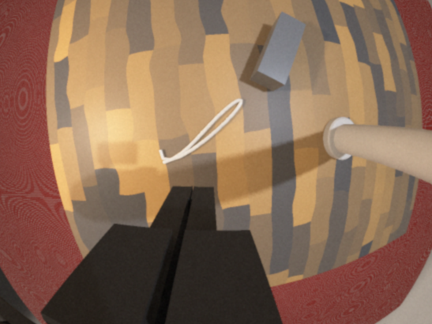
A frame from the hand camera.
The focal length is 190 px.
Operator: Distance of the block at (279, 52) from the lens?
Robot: Somewhere near 25.8 cm.
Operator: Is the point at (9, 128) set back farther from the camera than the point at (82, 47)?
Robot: Yes
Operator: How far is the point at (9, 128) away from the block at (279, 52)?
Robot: 243.6 cm or so.
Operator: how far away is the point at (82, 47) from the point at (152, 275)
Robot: Around 47.0 cm, point to point.
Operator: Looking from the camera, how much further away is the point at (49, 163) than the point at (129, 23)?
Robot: Roughly 90.7 cm.
